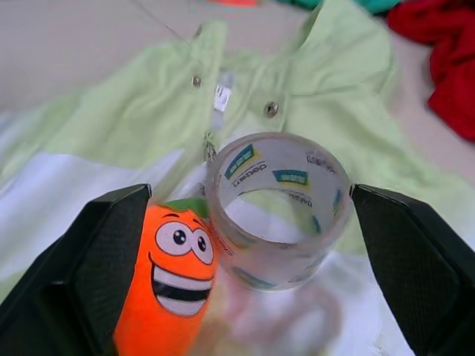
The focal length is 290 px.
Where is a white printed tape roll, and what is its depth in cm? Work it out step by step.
Location: (286, 162)
Opposite edges: (278, 133), (278, 289)
Apparent span = 289 - 133 = 156 px
True span ~ 8.7 cm
Depth = focal length * true span / apparent span = 290 * 8.7 / 156 = 16.2 cm
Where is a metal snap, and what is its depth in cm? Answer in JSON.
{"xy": [271, 109], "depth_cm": 26.4}
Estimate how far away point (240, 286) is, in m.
0.17
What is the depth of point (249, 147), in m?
0.16
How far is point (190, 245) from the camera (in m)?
0.14
